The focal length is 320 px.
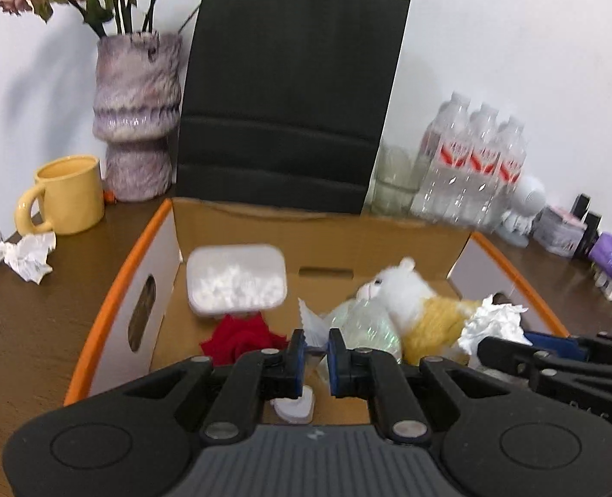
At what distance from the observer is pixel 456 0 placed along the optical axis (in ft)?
1.212

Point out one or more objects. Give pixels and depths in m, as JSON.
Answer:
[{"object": "black paper bag", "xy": [289, 99], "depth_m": 0.365}, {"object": "iridescent plastic wrap", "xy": [368, 327], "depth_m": 0.198}, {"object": "red cloth flower", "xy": [241, 338], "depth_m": 0.189}, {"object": "open cardboard box", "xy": [319, 228], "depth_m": 0.314}, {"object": "yellow mug", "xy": [67, 196], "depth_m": 0.305}]

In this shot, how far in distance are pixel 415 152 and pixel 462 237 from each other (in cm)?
23.7

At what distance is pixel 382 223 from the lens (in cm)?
31.9

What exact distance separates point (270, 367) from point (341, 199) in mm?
353

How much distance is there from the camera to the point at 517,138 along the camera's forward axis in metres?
0.460

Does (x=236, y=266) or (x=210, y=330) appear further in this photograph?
(x=210, y=330)

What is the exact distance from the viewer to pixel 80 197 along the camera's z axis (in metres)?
0.320

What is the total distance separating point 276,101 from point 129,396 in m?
0.371

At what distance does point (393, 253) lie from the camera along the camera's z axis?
0.339 meters

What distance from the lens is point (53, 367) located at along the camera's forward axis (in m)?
0.180

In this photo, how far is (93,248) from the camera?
0.315 metres

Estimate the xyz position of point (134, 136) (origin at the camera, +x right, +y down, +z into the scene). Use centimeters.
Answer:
(-22.5, -14.7, 36.0)

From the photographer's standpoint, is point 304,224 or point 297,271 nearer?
point 304,224

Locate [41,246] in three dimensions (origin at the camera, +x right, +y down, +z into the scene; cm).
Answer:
(-29.7, -0.5, 27.0)

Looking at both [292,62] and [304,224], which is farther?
[292,62]

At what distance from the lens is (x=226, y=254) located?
201 millimetres

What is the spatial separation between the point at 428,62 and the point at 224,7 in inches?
12.89
